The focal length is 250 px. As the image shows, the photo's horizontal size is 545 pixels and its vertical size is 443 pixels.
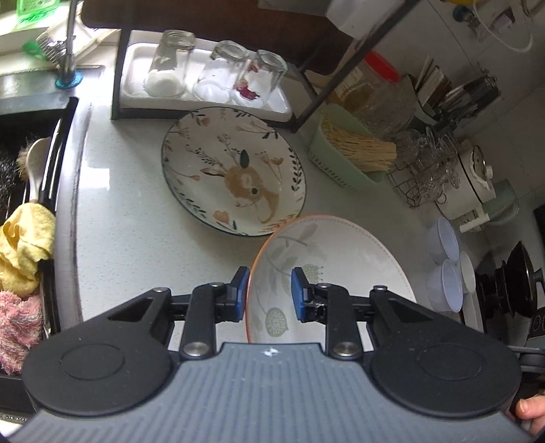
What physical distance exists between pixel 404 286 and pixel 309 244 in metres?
0.105

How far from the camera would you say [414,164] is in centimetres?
50.9

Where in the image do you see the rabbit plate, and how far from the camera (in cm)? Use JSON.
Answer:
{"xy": [235, 170], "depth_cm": 31.2}

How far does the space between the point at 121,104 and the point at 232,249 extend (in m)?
0.226

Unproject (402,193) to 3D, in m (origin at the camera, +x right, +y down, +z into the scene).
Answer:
(0.300, -0.047, 0.538)

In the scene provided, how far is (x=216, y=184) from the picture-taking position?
11.46 inches

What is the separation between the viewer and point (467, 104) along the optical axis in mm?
572

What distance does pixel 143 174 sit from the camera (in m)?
0.256

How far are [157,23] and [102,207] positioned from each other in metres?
0.235

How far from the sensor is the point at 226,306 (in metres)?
0.095

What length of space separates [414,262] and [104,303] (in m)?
0.512

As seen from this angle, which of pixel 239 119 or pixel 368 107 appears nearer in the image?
pixel 239 119

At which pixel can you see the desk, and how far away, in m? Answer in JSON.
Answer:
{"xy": [129, 190], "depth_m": 0.240}

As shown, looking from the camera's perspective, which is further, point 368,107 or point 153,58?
point 368,107

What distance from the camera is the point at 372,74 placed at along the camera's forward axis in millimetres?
426

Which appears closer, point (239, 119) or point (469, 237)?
point (239, 119)

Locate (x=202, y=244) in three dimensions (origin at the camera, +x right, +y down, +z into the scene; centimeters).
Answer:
(-7.4, 3.3, 25.9)

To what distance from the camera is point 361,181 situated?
1.228ft

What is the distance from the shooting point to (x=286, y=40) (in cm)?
32.8
